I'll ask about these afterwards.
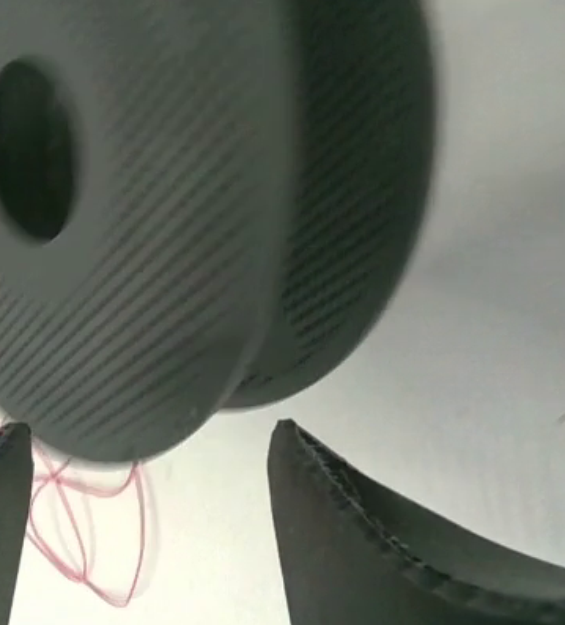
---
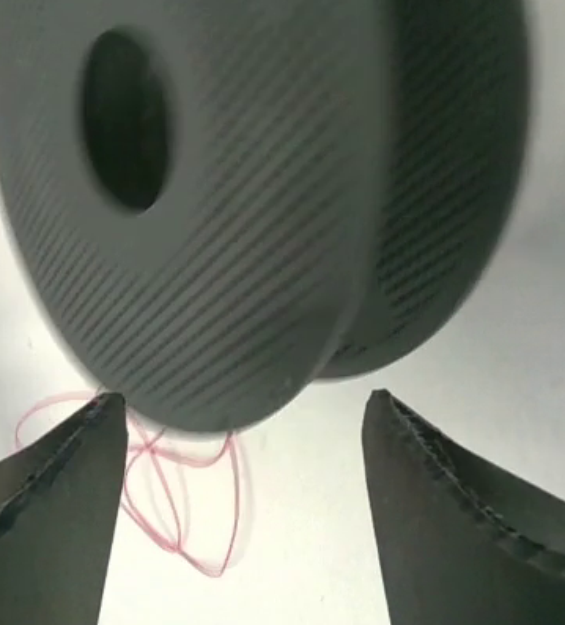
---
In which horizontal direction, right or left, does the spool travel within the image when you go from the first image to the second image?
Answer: right
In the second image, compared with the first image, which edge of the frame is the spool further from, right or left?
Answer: left
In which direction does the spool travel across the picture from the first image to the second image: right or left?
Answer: right
